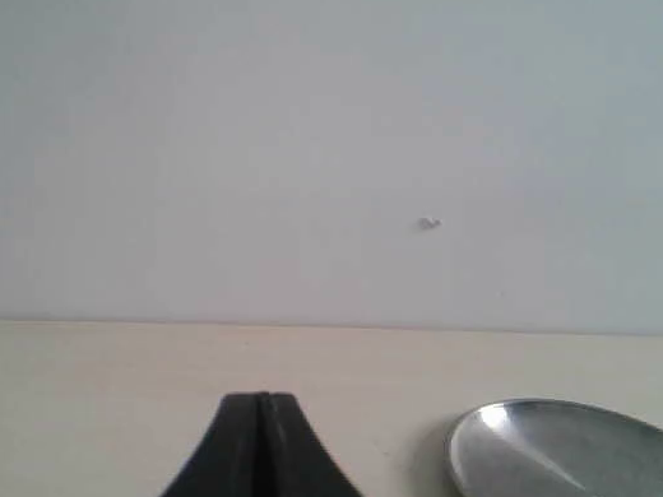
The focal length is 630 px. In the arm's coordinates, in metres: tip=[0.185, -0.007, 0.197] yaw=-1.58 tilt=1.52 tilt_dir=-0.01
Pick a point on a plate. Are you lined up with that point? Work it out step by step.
Plate: pixel (564, 484)
Where the gripper would land if lowered straight down: below the image
Gap right in the image: about 0.216 m
Gap up in the image: about 0.254 m
Image right, in the arm's axes = (cos(yaw), sin(yaw)) = (cos(-1.58), sin(-1.58)) = (-0.009, -1.000)
Image up, in the arm's axes = (-sin(yaw), cos(yaw)) = (1.000, -0.009)
Move = gap right * image right + gap up * image up = 0.216 * (-0.009, -1.000) + 0.254 * (1.000, -0.009) = (0.252, -0.218) m
New position = tip + move = (0.185, -0.007) + (0.252, -0.218) = (0.437, -0.225) m
Distance to move = sqrt(0.252^2 + (-0.218)^2) = 0.333 m
Lined up (within 0.02 m)? 0.333 >= 0.02, so no
